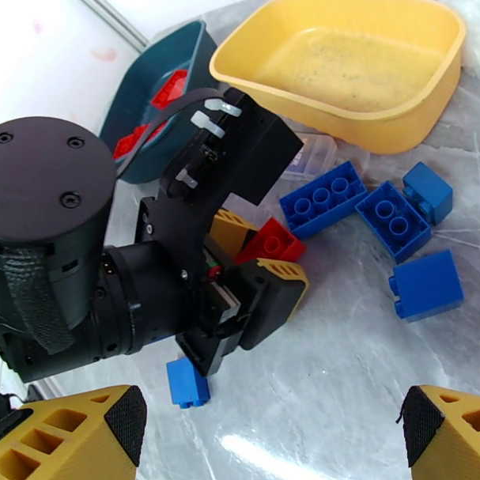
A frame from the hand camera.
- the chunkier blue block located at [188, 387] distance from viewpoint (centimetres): 24.9
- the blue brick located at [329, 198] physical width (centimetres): 3.6
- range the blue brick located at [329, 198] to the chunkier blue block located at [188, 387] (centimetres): 18.7
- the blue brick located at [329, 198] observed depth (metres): 0.239
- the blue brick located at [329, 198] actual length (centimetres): 6.3
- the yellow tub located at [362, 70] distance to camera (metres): 0.291
